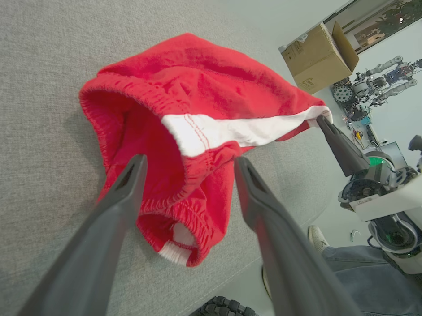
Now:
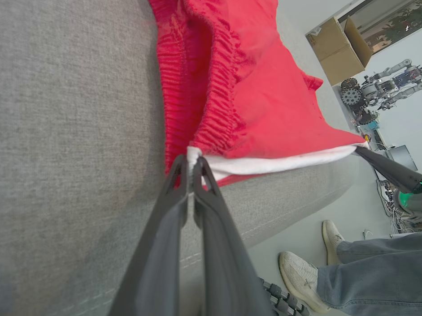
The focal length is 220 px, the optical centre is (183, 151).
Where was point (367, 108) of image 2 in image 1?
[358, 105]
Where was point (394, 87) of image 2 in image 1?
[386, 83]
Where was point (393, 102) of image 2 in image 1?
[385, 99]
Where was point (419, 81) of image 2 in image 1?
[409, 78]
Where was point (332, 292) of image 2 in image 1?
hidden
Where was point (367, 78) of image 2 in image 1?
[358, 74]
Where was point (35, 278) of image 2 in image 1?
out of view
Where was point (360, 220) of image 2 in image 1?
[348, 220]
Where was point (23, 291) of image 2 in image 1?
out of view
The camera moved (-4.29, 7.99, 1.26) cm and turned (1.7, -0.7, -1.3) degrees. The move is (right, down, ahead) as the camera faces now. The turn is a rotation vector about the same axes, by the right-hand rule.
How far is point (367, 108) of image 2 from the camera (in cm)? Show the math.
Same point in image 1: (358, 105)
Lens distortion: too large to triangulate
Depth ≈ 238.4 cm
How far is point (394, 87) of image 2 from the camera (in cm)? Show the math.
Same point in image 1: (386, 83)
Lens distortion: too large to triangulate
Depth ≈ 225.6 cm
